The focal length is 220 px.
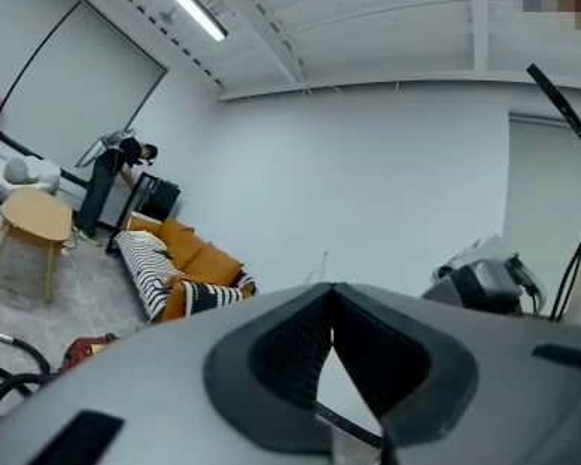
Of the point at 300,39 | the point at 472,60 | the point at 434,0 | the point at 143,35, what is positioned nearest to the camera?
the point at 434,0

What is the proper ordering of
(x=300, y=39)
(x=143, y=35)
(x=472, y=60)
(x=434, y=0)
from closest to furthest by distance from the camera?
(x=434, y=0) → (x=472, y=60) → (x=300, y=39) → (x=143, y=35)

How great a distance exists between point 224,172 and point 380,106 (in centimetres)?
204.0

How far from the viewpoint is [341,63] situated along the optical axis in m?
1.91

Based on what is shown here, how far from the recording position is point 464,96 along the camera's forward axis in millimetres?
1315

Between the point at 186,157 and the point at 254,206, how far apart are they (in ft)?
6.67

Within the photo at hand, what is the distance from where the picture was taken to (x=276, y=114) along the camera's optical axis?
2604mm

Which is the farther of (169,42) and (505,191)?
(169,42)

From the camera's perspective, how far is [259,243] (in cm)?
213.0

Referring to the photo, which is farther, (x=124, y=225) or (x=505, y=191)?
(x=124, y=225)

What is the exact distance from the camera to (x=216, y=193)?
277.0 cm

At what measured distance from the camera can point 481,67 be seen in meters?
1.08

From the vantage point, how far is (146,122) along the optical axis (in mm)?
2942

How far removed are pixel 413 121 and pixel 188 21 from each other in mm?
3042

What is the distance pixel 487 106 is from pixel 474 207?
2.967 ft

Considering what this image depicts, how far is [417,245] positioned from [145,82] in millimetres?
4238

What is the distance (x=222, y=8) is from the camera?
1665 mm

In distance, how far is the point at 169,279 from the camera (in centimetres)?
159.1

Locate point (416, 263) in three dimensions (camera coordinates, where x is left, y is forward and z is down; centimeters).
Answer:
(-79.9, 134.9, 22.7)

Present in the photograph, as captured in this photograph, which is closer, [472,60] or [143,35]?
[472,60]

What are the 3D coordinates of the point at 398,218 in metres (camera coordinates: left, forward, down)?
(-0.754, 1.482, -0.078)

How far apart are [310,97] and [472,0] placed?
1.94 metres

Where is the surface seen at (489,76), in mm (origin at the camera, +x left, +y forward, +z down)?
(-1577, 1087, -1173)
